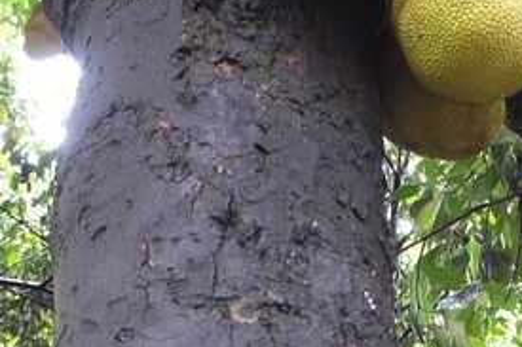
the tree branch at <456, 220> camera range = 4.28 m
